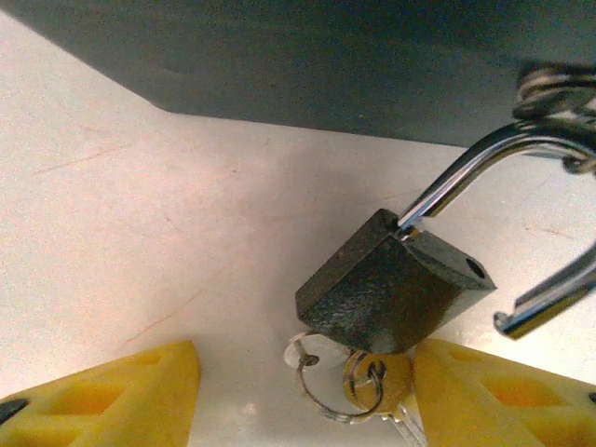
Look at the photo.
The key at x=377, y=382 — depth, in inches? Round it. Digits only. 3
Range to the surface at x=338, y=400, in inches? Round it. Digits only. 4
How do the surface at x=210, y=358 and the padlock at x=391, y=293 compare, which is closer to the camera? padlock at x=391, y=293
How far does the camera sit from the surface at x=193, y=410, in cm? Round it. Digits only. 9
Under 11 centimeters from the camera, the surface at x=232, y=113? Yep.
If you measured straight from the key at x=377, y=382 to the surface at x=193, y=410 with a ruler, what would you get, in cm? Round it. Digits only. 5
